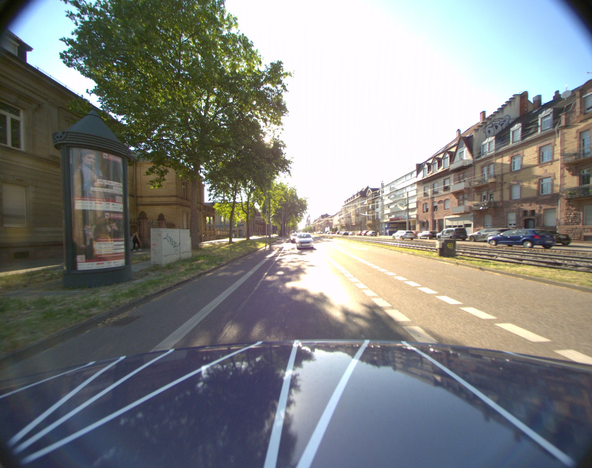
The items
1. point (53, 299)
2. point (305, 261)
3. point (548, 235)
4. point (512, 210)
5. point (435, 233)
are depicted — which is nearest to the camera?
point (53, 299)

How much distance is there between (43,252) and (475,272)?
20.2 metres

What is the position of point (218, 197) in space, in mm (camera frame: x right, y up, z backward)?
(-9513, 4632, -25081)

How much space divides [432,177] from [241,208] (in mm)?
36482

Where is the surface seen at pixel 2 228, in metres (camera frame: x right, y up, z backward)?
(-13.81, 0.38, -9.74)

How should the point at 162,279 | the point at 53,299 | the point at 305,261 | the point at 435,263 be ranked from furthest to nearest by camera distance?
the point at 305,261
the point at 435,263
the point at 162,279
the point at 53,299

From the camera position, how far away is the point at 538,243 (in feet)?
48.0

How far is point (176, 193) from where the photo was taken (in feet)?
78.0

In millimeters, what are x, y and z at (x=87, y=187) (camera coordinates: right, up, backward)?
(-5863, 1372, -5803)

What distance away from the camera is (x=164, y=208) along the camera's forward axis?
23649 millimetres

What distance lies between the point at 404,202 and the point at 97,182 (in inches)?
2190

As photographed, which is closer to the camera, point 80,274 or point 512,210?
point 80,274

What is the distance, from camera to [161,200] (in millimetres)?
23659

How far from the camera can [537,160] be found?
22806 millimetres

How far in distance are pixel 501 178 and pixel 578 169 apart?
24.2 ft

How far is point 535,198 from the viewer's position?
22980mm

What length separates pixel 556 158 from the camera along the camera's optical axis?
21.1m

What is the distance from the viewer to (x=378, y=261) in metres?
10.7

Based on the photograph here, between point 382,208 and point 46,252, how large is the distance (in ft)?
209

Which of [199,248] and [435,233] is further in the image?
[435,233]

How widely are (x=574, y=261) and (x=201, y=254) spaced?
20912mm

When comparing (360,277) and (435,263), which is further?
(435,263)

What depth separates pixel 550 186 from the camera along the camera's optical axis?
21694 mm
